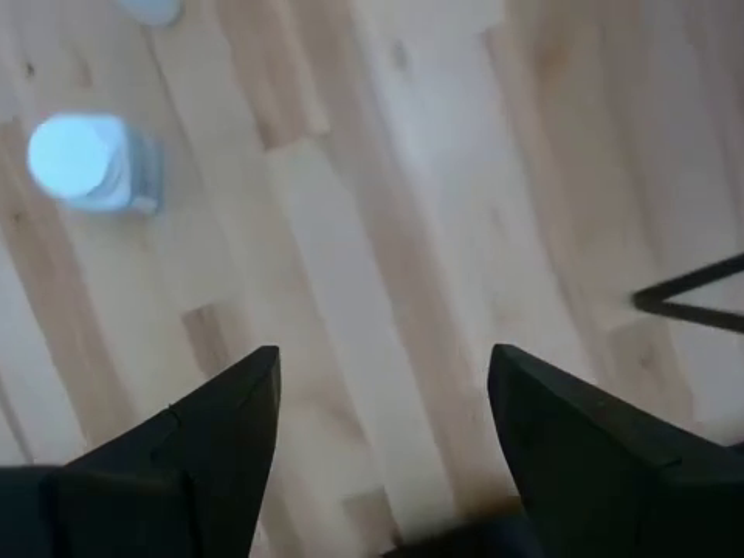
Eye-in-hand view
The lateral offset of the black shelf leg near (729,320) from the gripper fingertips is 25 centimeters to the right.
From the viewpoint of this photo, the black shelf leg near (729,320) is 34 centimeters away.
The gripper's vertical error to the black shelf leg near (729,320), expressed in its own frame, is 9 centimeters down.
